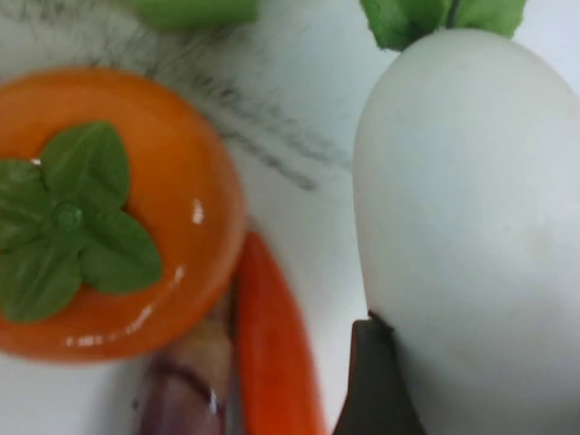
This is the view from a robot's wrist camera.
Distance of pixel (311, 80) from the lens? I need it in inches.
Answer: 7.5 inches.
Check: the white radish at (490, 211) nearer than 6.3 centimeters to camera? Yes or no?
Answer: No.
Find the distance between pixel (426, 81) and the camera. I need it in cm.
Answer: 11.0 centimeters.
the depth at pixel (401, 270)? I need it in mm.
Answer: 107 millimeters.
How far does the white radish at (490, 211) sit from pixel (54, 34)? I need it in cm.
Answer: 15.7 centimeters.
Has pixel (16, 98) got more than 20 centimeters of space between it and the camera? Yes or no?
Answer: No.
